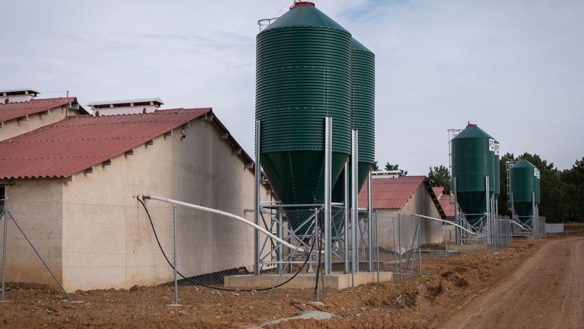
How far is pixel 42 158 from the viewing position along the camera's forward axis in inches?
744

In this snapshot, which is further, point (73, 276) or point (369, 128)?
point (369, 128)

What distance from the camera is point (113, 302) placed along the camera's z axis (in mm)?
15672

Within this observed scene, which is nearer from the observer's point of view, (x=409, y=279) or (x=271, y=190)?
(x=409, y=279)

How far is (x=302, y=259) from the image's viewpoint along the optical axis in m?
22.4

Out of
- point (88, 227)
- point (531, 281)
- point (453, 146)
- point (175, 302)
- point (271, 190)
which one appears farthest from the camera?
point (453, 146)

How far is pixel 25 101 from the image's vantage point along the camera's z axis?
25.9 meters

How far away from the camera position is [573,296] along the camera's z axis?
17656mm

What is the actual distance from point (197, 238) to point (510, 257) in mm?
17375

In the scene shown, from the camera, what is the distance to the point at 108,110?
87.7 ft

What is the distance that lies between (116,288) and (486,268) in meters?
14.1

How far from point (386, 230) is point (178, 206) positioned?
19.2 metres

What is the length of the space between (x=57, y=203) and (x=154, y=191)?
391 centimetres

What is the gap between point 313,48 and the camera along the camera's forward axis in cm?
2000

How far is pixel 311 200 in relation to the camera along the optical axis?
20344 mm

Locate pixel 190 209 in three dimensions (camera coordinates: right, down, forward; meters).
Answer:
(-3.33, 1.47, 22.33)

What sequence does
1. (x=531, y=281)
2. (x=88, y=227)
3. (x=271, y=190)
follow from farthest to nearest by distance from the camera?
1. (x=271, y=190)
2. (x=531, y=281)
3. (x=88, y=227)

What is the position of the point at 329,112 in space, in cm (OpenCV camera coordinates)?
(112, -154, 2012)

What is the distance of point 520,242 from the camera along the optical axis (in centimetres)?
5234

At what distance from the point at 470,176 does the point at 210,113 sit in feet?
83.4

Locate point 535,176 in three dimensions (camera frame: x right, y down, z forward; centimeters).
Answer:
(2293, 115, 6406)

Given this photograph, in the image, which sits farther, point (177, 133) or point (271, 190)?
point (271, 190)

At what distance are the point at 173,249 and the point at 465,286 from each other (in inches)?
361
